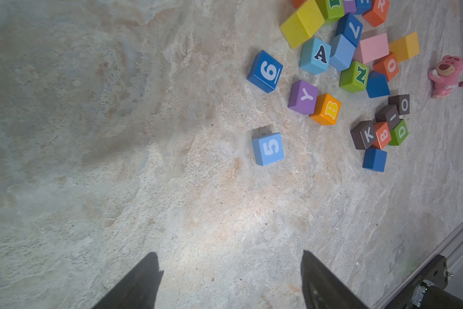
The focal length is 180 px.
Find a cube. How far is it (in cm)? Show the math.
Position in the image: (268, 151)
Endpoints: (254, 152), (283, 146)
Span in the image = sqrt((283 - 254)^2 + (152 - 146)^2) = 30 px
Real span: about 3.3 cm
Distance from the camera = focal length * real span / span in the image = 180 * 3.3 / 30 = 19.8 cm
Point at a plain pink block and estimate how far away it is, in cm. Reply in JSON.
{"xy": [372, 48], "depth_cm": 25.3}
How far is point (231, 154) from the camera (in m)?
0.20
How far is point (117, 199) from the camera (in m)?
0.16
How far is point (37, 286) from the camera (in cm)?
14.5
